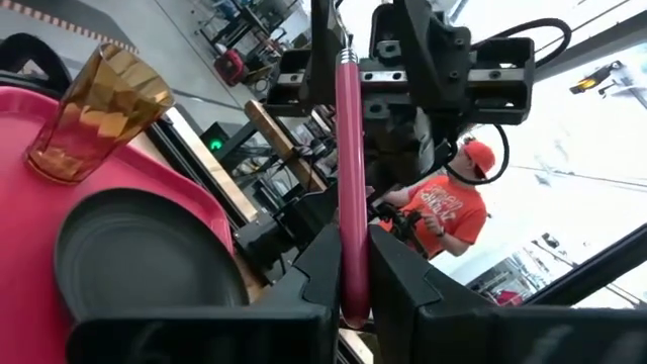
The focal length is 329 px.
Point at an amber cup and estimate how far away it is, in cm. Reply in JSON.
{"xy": [96, 112], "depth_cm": 33.8}
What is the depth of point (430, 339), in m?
0.058
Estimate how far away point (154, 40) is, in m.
3.782
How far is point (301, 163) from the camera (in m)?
1.707
